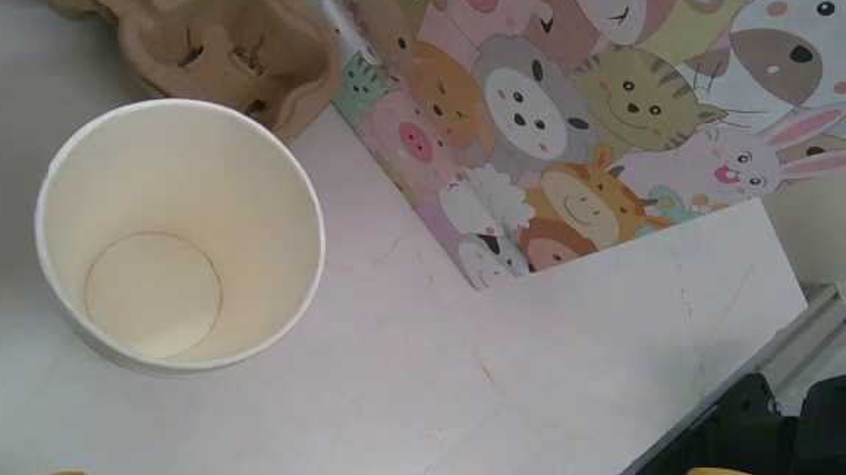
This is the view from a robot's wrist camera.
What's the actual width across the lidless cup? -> 87 millimeters.
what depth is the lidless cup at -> 232 millimeters.
